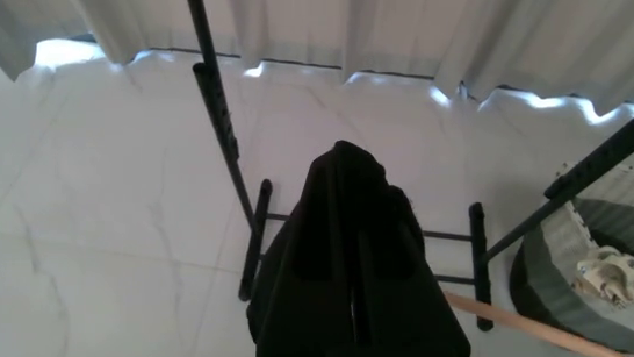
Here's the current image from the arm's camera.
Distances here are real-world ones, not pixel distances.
The direct distance between the point at column 622, row 236 and the point at column 66, row 207 works out to one hundred seventy-two centimetres.
The camera sees the point at column 5, row 173 at a depth of one hundred thirty centimetres.
From where the picture was taken, the point at column 383, row 69 is about one hundred fifty-eight centimetres away.
The camera's distance to the point at column 622, row 236 comes out to one hundred seven centimetres.
The camera is separated from the point at column 271, row 11 by one hundred forty-two centimetres.
The distance from the point at column 81, row 261 to the point at column 383, row 69 is one hundred thirty-two centimetres.
Checking the point at column 161, row 85 against the point at column 66, row 207, the farther from the camera turns out to be the point at column 161, row 85.
